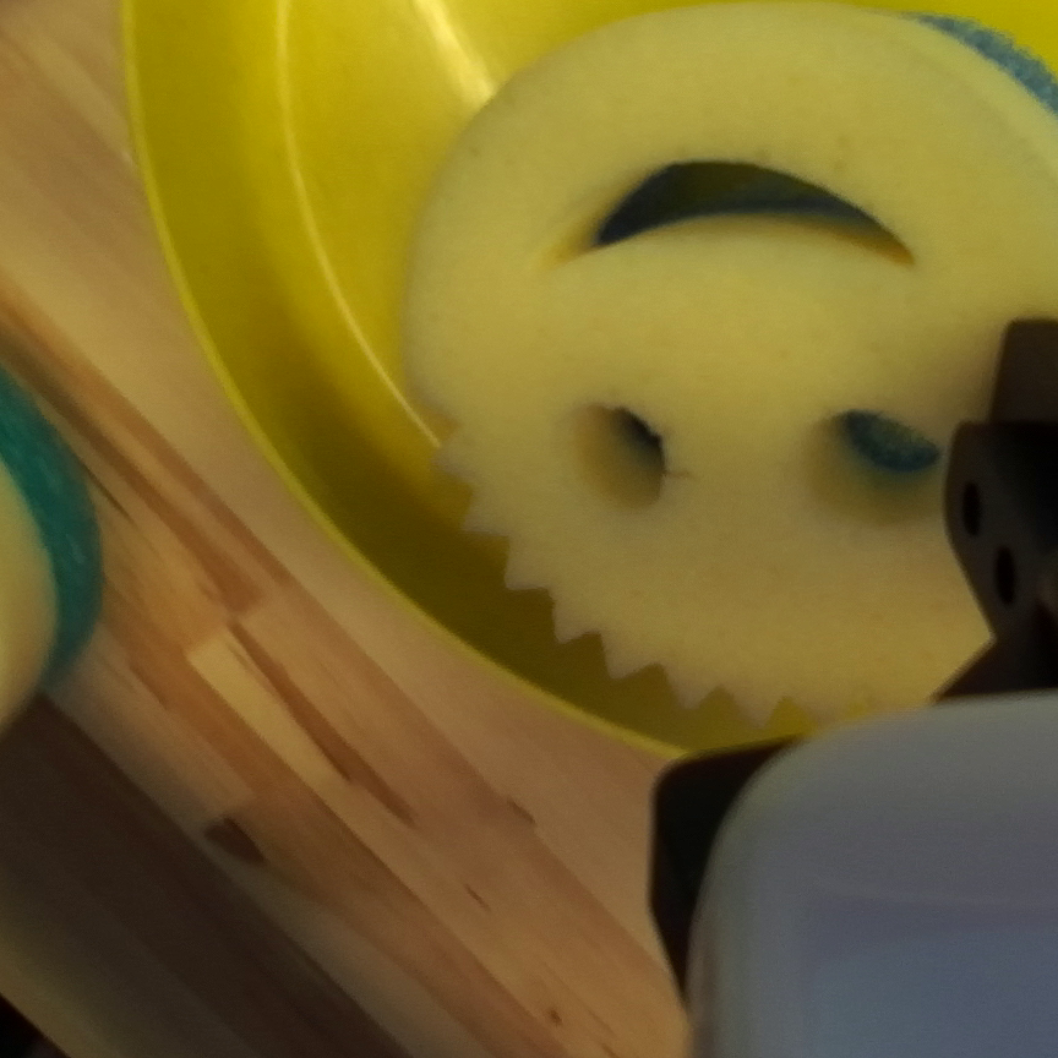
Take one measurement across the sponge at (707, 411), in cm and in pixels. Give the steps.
Physical span ≈ 9.5 cm
Opposite edges: (584, 633), (928, 17)
Span in the image = √((928 - 584)² + (633 - 17)²) = 706 px
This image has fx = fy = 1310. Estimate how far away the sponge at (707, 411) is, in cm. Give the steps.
Distance from the camera = focal length × physical span / span in the image = 1310 × 9.5 / 706 = 17.6 cm
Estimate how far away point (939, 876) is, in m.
0.069
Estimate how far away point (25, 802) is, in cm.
30.6
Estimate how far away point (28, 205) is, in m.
0.248
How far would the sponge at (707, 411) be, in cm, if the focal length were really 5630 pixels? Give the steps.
Distance from the camera = focal length × physical span / span in the image = 5630 × 9.5 / 706 = 75.8 cm
